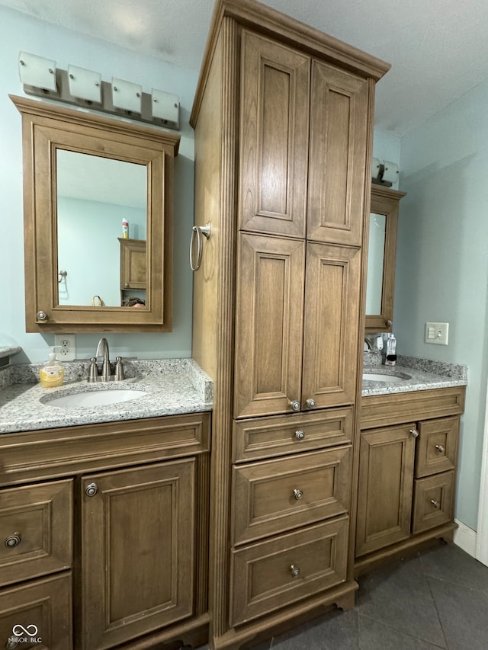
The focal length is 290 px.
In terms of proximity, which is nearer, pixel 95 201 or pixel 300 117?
pixel 300 117

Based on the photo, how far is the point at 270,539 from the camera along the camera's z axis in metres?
1.15

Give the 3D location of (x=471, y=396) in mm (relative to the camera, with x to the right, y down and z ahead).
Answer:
(1330, 419, 1682)

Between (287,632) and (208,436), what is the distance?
3.11 feet

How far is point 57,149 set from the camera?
129 centimetres

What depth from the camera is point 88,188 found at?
1.36 m

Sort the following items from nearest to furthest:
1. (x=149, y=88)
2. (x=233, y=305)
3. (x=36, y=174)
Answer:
1. (x=233, y=305)
2. (x=36, y=174)
3. (x=149, y=88)

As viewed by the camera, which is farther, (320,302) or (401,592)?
(401,592)

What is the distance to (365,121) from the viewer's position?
122cm

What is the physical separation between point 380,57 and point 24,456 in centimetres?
241

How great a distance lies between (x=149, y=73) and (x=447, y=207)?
1899 mm

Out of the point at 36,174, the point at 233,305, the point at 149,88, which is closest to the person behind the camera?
the point at 233,305

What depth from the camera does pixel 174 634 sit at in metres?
1.09

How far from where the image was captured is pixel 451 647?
117 centimetres

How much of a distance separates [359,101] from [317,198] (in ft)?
1.54

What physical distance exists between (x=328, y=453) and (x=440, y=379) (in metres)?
0.96

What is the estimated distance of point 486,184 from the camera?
1.63 metres

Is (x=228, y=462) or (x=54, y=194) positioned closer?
(x=228, y=462)

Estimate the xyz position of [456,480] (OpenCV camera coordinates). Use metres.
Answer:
(1.29, 0.95, 1.75)

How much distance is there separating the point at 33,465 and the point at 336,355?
45.1 inches

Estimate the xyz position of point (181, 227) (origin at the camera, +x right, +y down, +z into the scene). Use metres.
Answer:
(-0.34, -0.54, 1.58)

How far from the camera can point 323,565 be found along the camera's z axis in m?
1.26

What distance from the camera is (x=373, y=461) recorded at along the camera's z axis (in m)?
1.44
